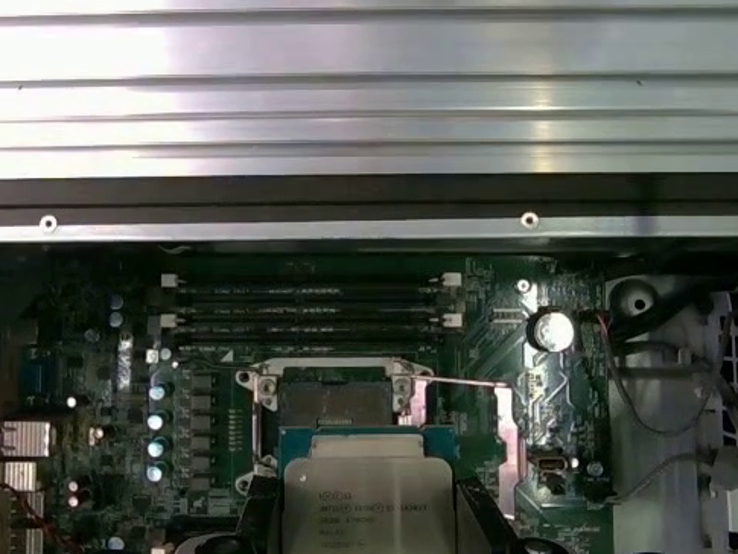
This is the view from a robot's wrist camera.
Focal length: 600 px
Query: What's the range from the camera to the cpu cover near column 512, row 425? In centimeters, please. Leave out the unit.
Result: 31.8
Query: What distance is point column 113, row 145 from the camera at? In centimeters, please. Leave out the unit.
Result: 33.9
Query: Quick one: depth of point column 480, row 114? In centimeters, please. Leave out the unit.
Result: 34.9
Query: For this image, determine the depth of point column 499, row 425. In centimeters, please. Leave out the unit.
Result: 31.8
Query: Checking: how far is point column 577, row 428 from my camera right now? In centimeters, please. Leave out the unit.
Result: 32.0
